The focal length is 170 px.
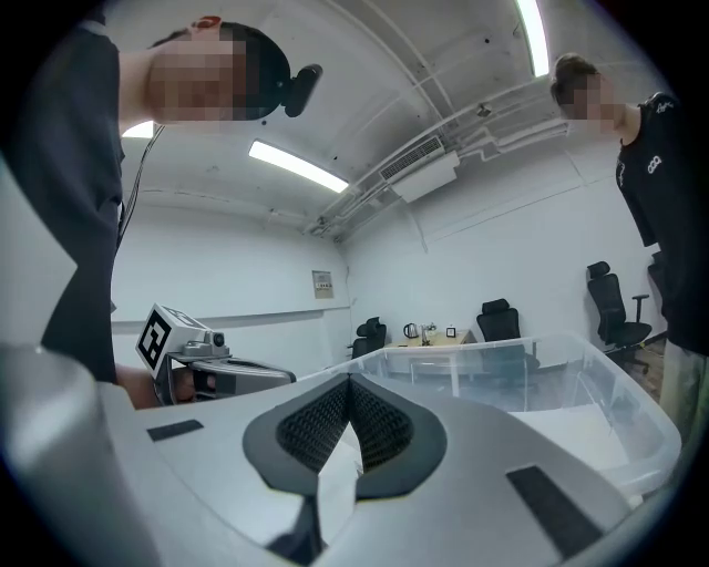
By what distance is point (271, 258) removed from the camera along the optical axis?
2.527 m

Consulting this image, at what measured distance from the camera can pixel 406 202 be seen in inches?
95.69

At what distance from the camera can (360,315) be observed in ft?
10.945

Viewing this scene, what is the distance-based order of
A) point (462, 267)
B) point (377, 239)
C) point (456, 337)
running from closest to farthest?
1. point (456, 337)
2. point (462, 267)
3. point (377, 239)

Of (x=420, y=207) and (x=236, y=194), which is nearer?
(x=236, y=194)

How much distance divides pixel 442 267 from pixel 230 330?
122.32 inches

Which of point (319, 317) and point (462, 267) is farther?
point (319, 317)

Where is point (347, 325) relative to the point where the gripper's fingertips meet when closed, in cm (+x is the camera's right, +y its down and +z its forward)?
(-8.3, 70.3, 323.6)

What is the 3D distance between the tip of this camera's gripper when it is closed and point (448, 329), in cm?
218.2

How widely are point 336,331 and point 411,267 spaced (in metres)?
1.799

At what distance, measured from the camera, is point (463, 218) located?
2048 mm

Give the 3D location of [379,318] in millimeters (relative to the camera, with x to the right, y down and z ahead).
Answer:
(505, 561, 3009)

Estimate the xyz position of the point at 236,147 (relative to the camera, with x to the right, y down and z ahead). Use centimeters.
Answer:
(-135.4, -164.9, 139.1)

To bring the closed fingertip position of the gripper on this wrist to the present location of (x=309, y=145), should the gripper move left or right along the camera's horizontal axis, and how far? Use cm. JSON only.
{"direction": "left", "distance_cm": 52.9}

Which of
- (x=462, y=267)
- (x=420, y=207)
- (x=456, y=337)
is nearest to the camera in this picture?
(x=456, y=337)

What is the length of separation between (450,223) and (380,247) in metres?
1.271

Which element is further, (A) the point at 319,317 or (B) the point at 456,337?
(A) the point at 319,317

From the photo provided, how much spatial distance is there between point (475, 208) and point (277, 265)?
3114 mm

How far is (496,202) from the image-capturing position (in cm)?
170.2

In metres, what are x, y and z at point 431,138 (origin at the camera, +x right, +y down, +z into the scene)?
(0.906, -1.694, 1.426)

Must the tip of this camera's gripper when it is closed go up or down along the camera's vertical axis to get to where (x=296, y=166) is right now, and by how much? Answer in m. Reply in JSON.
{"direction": "up", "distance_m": 1.336}

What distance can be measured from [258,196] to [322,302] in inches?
81.20

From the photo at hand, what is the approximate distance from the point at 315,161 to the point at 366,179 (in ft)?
2.902

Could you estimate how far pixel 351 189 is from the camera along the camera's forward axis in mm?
2396

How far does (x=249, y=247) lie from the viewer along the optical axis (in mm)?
2304

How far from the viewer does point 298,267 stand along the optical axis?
2.843 m

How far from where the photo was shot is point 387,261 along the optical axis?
115.55 inches
